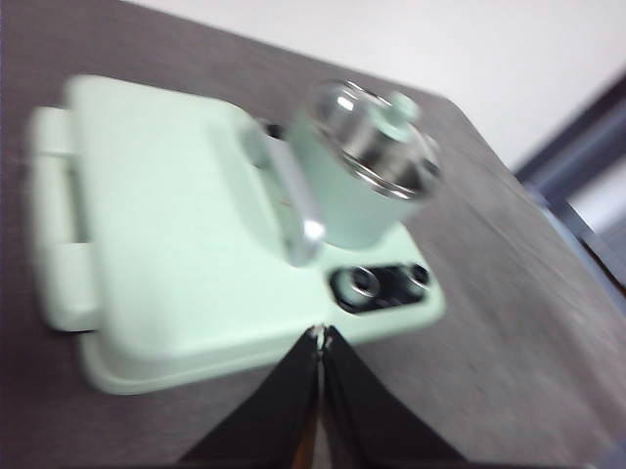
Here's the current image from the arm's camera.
> What's the lateral misalignment of the lid @ (368, 131) relative to the jaws (mm)? Reply in plain English.
About 45 millimeters right, I think.
> Is the lid @ (368, 131) beyond where the jaws end up after a 200 millimeters advance along their pointing direction?
yes
